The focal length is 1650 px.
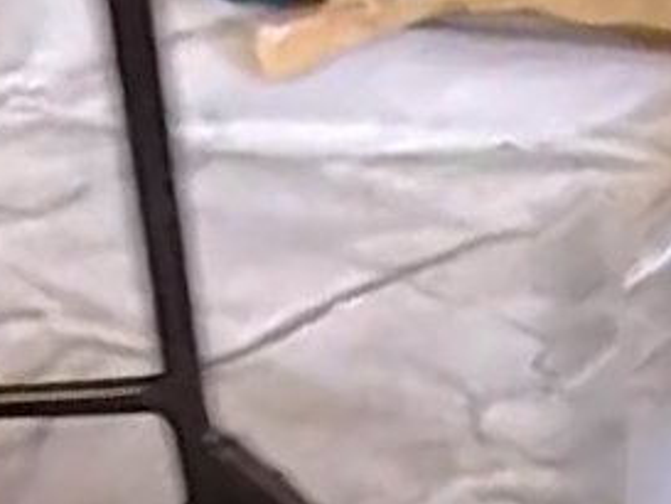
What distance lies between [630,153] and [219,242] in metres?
0.190

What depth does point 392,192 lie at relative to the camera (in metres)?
0.741

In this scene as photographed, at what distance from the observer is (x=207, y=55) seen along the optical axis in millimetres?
786

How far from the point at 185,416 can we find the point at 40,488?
301mm

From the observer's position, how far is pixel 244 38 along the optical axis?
80.0cm

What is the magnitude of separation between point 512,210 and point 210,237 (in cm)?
13.8

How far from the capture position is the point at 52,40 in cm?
81.4

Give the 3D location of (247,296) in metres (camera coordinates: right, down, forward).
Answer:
(-0.036, 0.018, 0.675)

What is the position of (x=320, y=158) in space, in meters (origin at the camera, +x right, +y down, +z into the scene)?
(-0.007, -0.042, 0.751)

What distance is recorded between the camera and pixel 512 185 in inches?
29.30

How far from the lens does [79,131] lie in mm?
756

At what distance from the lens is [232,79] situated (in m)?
0.774

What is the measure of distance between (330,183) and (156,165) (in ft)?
1.501

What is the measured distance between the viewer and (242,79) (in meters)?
0.776

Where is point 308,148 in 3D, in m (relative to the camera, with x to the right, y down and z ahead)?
(-0.012, -0.047, 0.753)

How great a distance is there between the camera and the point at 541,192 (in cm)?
74.0
